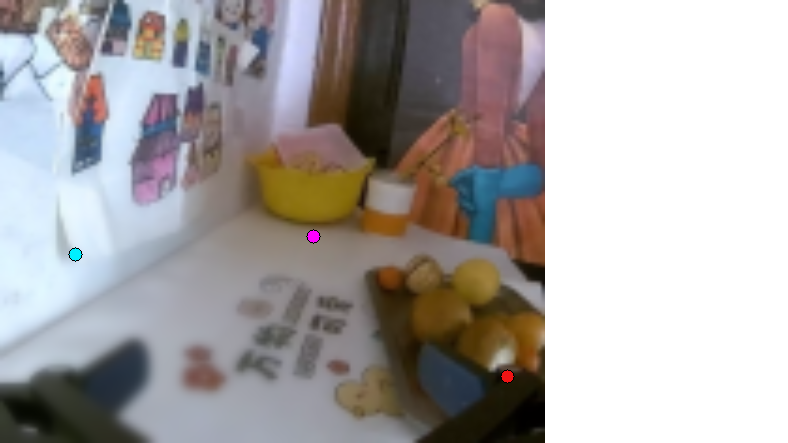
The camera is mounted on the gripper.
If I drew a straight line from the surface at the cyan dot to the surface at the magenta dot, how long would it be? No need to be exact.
About 40 cm
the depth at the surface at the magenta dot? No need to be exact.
About 65 cm
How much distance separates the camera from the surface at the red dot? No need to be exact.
About 9 cm
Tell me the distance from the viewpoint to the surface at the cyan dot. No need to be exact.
About 31 cm
